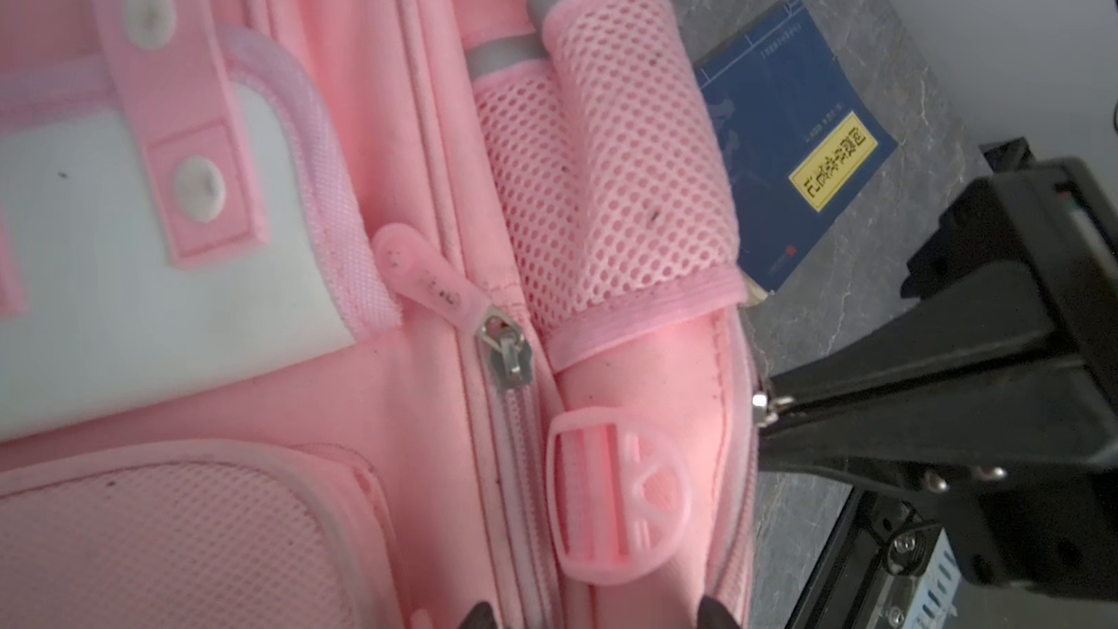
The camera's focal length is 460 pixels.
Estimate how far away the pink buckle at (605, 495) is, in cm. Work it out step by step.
True span ≈ 3.2 cm
Edges: (550, 499), (689, 491)
Span in the image = √((689 - 550)² + (499 - 491)²) = 139 px
Depth = focal length · true span / span in the image = 460 · 3.2 / 139 = 10.6 cm
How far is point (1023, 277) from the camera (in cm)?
10.8
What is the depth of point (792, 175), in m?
0.308
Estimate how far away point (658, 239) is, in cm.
10.3
